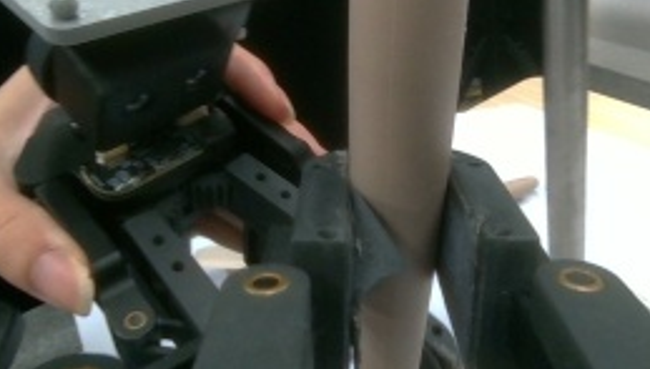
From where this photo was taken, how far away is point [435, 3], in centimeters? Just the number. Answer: 7.5
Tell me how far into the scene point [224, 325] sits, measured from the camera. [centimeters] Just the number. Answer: 6.3
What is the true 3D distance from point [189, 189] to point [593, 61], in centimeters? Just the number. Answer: 212.8
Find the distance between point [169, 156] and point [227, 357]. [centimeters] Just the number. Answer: 12.0
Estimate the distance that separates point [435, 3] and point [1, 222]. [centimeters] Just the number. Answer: 14.0
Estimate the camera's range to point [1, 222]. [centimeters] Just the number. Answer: 15.8
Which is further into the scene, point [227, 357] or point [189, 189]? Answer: point [189, 189]
